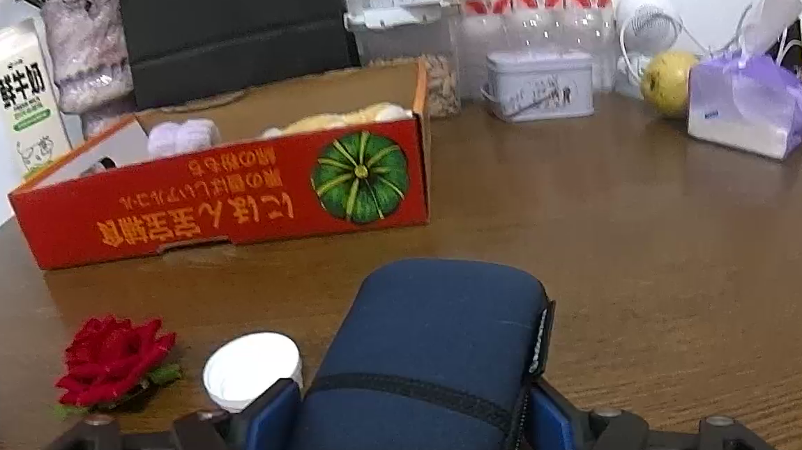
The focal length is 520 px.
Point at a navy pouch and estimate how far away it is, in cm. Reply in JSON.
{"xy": [406, 433], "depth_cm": 11.2}
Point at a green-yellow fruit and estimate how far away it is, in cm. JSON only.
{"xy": [666, 75], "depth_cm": 44.3}
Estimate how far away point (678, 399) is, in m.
0.176
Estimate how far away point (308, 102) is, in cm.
50.5
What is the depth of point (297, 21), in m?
0.480
